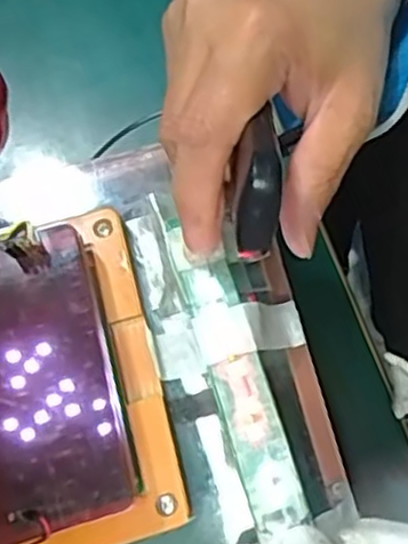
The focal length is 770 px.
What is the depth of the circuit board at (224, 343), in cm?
27.3
